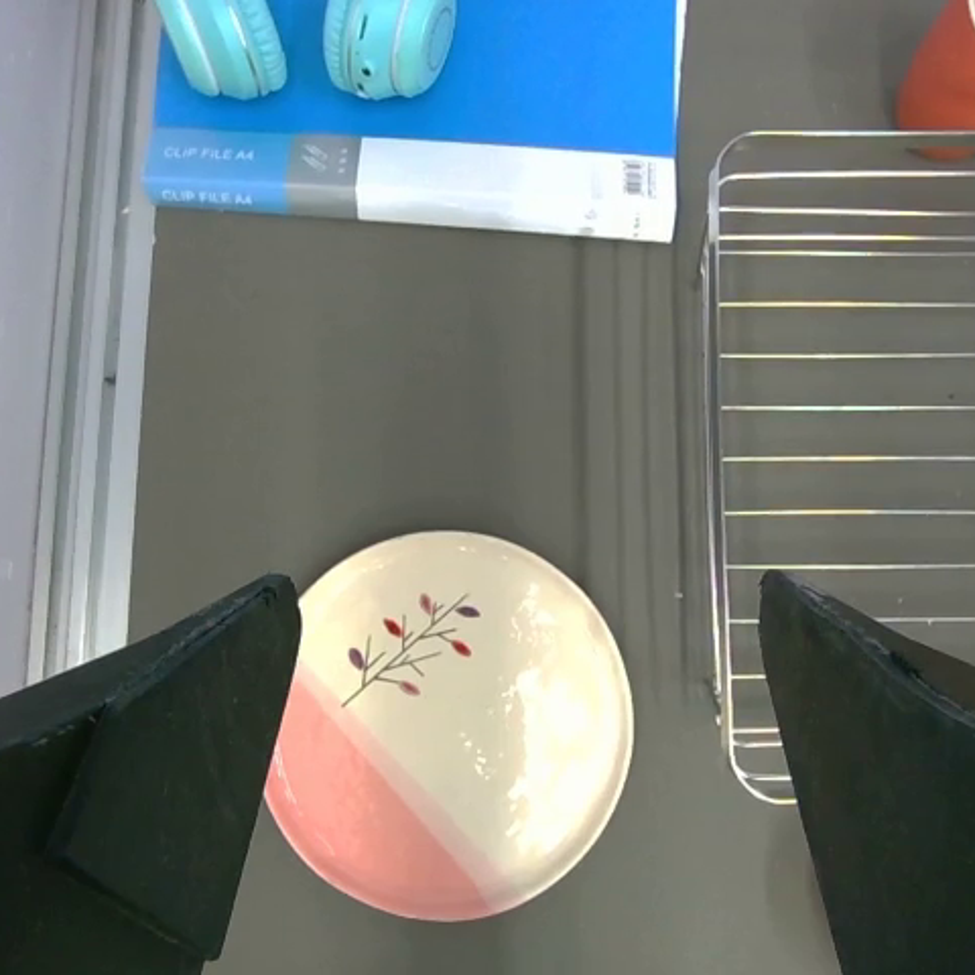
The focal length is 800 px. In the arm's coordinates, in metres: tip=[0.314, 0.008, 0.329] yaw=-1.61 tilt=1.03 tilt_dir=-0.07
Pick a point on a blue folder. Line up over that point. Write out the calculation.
Blue folder: pixel (472, 82)
Going straight down, the gripper lands at: (513, 609)
Offset right in the picture ≈ -0.023 m
Offset up in the picture ≈ 0.315 m
Picture right, in the arm's axes = (cos(yaw), sin(yaw)) = (cos(-1.61), sin(-1.61)) = (-0.039, -0.999)
Picture up, in the arm's axes = (-sin(yaw), cos(yaw)) = (0.999, -0.039)
Move = offset right × picture right + offset up × picture up = -0.023 × (-0.039, -0.999) + 0.315 × (0.999, -0.039) = (0.316, 0.011) m
Goal = tip + move = (0.314, 0.008) + (0.316, 0.011) = (0.630, 0.019) m
Distance to move = √(0.316² + 0.011²) = 0.316 m
Lined up before moving (within 0.02 m)? 0.316 ≥ 0.02, so no
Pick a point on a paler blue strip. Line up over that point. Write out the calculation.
Paler blue strip: pixel (254, 155)
Going straight down, the gripper lands at: (513, 609)
Offset right in the picture ≈ -0.152 m
Offset up in the picture ≈ 0.265 m
Picture right, in the arm's axes = (cos(yaw), sin(yaw)) = (cos(-1.61), sin(-1.61)) = (-0.039, -0.999)
Picture up, in the arm's axes = (-sin(yaw), cos(yaw)) = (0.999, -0.039)
Move = offset right × picture right + offset up × picture up = -0.152 × (-0.039, -0.999) + 0.265 × (0.999, -0.039) = (0.271, 0.142) m
Goal = tip + move = (0.314, 0.008) + (0.271, 0.142) = (0.585, 0.150) m
Distance to move = √(0.271² + 0.142²) = 0.306 m
Lined up before moving (within 0.02 m)? 0.306 ≥ 0.02, so no
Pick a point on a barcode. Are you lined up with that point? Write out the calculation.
Barcode: pixel (628, 179)
Going straight down, the gripper lands at: (513, 609)
Offset right in the picture ≈ 0.070 m
Offset up in the picture ≈ 0.253 m
Picture right, in the arm's axes = (cos(yaw), sin(yaw)) = (cos(-1.61), sin(-1.61)) = (-0.039, -0.999)
Picture up, in the arm's axes = (-sin(yaw), cos(yaw)) = (0.999, -0.039)
Move = offset right × picture right + offset up × picture up = 0.070 × (-0.039, -0.999) + 0.253 × (0.999, -0.039) = (0.250, -0.080) m
Goal = tip + move = (0.314, 0.008) + (0.250, -0.080) = (0.564, -0.072) m
Distance to move = √(0.250² + (-0.080)²) = 0.262 m
Lined up (within 0.02 m)? 0.262 ≥ 0.02, so no
